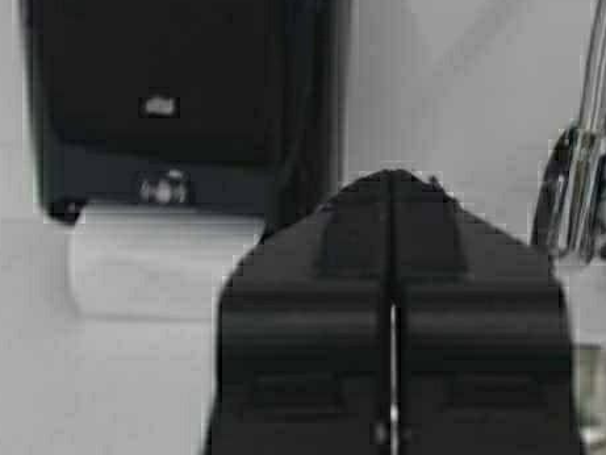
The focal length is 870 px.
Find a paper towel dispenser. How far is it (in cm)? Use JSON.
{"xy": [186, 4], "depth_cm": 77.1}
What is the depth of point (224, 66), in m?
0.788
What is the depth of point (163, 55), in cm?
79.0
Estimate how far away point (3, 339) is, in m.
0.862
